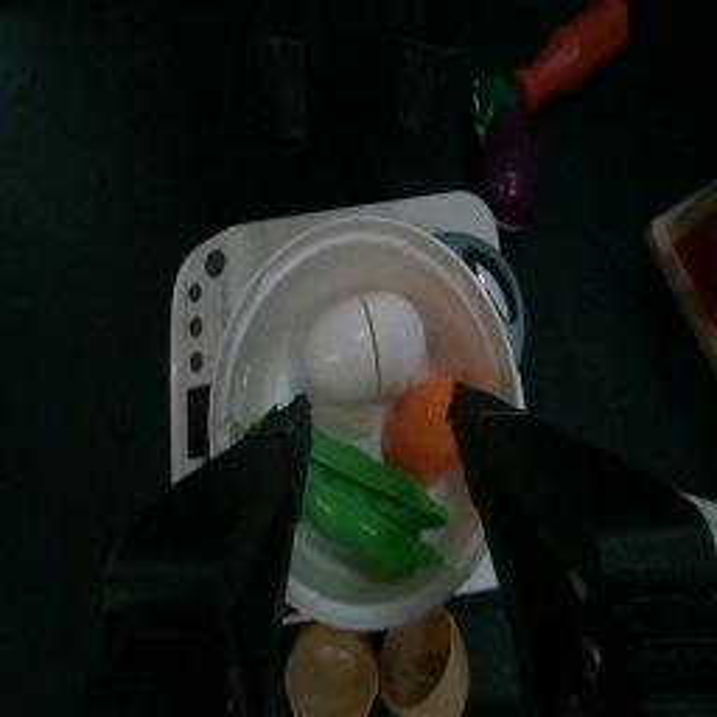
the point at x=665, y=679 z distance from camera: 6.3cm
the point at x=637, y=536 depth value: 7.1cm
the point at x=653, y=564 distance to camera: 7.0cm
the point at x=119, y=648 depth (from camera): 7.0cm
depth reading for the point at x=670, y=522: 7.2cm
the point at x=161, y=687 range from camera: 6.6cm
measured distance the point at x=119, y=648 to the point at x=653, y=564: 8.7cm
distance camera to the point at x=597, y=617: 7.2cm
